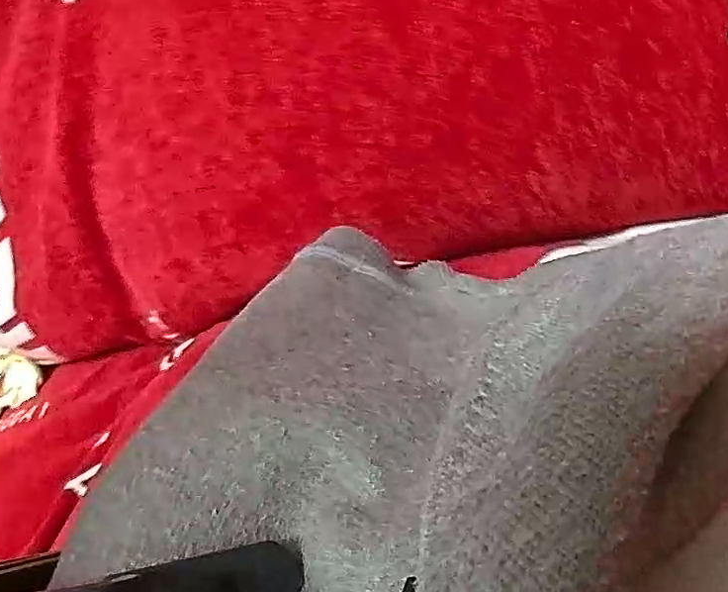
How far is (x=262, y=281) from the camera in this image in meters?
0.448

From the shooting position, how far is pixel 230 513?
15.8 centimetres

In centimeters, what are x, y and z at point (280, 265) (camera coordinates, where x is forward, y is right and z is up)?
(42.5, -5.9, 2.2)

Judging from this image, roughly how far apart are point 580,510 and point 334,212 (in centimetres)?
30.4

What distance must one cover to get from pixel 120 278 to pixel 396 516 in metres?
0.461

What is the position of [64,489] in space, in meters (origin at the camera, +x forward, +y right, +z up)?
(0.480, -0.276, -0.150)

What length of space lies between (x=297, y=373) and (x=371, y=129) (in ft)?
0.536

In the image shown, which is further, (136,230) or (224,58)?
(136,230)

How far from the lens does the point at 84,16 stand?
389 millimetres

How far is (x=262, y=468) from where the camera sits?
6.64 inches

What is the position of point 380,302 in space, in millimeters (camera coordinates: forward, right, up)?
(245, 6, -3)

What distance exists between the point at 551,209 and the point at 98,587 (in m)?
0.274

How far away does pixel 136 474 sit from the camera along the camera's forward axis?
0.576 feet

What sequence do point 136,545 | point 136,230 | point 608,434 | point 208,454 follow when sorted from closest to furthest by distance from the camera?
point 608,434 → point 136,545 → point 208,454 → point 136,230

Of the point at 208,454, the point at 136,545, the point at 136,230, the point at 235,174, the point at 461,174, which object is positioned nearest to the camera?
the point at 136,545

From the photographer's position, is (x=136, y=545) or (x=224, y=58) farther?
(x=224, y=58)

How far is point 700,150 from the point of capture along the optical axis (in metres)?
0.249

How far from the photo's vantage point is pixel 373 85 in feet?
0.993

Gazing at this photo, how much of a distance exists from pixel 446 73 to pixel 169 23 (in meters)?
0.189

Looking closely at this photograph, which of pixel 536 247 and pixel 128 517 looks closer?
pixel 128 517

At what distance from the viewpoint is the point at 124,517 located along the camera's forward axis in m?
0.163

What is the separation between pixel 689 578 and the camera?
0.148 metres
